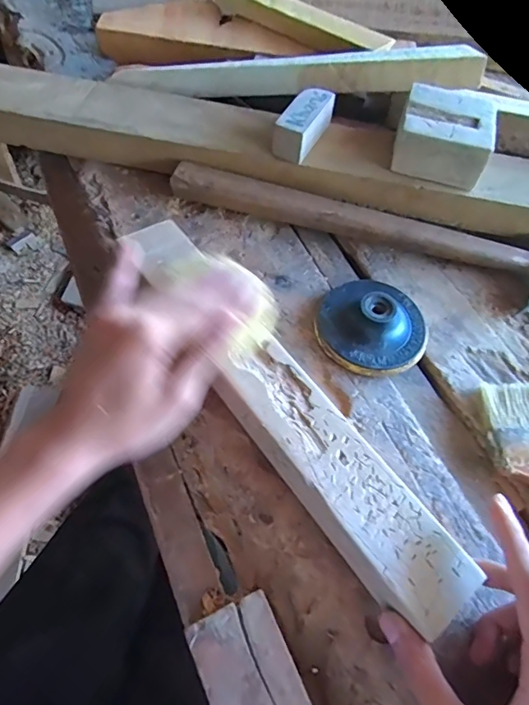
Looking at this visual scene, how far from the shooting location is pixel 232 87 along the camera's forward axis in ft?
1.568

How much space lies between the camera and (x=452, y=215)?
17.63 inches

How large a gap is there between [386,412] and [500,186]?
0.793ft

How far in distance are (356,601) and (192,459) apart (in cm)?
14.2

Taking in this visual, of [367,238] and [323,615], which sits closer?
[323,615]

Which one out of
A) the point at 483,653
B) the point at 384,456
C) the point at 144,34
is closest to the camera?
the point at 483,653

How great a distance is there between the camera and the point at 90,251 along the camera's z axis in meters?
0.426

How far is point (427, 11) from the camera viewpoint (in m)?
0.585

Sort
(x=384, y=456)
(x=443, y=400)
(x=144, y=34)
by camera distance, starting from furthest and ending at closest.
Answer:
(x=144, y=34) > (x=443, y=400) > (x=384, y=456)

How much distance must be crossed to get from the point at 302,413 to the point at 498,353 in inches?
7.62

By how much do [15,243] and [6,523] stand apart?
3.861 feet

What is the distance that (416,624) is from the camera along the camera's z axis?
0.260 metres

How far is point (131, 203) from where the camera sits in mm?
443

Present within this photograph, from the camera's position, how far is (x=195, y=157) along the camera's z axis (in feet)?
1.444

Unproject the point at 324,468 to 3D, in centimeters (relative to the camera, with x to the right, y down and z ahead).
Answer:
(3.8, 7.3, 29.8)

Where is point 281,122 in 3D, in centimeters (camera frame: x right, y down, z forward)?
(1.5, -19.8, 40.7)

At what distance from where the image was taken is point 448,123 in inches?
16.04

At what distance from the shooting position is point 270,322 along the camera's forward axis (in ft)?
1.141

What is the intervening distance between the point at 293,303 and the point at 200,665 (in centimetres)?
26.6

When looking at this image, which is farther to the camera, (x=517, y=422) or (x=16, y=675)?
(x=16, y=675)

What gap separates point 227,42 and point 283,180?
0.715 ft

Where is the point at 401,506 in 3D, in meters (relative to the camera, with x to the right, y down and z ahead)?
(0.084, 0.095, 0.290)

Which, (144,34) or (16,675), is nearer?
(16,675)
